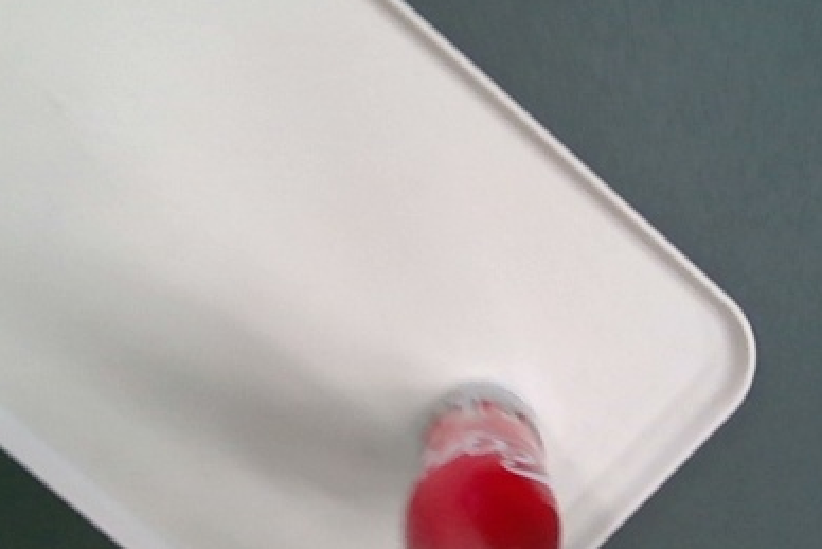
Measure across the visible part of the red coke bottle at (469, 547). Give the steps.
Actual size ≈ 4.6 cm
Opposite edges: (407, 547), (558, 547)
Size in the image = 558 - 407 = 151 px
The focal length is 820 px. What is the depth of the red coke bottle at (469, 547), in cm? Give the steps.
Distance = focal length * actual size / size in the image = 820 * 4.6 / 151 = 25.0 cm
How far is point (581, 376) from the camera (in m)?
0.347
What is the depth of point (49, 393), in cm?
36.6
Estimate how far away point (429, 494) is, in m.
0.259
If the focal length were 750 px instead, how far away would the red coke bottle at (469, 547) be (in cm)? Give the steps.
Distance = focal length * actual size / size in the image = 750 * 4.6 / 151 = 22.8 cm
